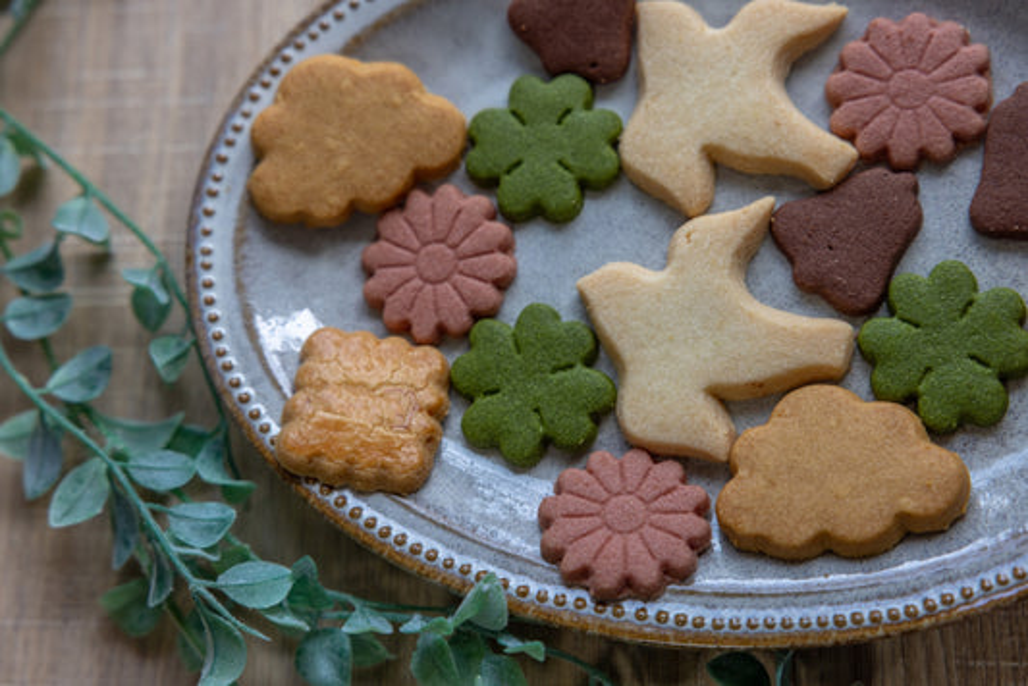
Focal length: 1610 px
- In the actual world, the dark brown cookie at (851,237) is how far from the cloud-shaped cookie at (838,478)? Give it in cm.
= 5.6
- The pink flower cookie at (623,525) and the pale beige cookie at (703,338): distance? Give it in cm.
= 4.6
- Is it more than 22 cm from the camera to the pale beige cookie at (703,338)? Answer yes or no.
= Yes
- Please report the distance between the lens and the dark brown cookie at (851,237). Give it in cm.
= 36.1
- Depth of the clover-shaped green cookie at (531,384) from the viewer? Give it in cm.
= 36.5
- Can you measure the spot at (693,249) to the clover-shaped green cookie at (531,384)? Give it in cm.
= 4.8
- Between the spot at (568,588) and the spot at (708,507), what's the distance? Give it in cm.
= 3.6
